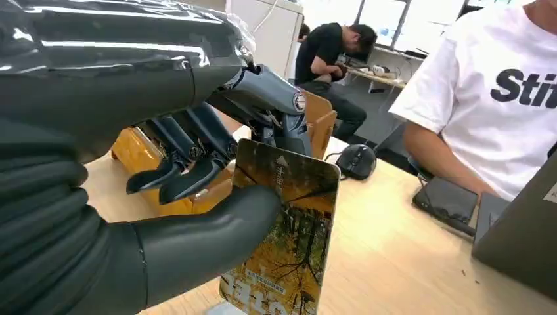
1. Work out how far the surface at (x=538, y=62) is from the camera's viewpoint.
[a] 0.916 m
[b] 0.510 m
[b]
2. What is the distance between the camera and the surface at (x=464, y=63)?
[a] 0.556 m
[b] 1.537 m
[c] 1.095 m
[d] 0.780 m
[a]
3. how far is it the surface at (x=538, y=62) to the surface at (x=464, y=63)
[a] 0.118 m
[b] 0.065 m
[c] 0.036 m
[a]
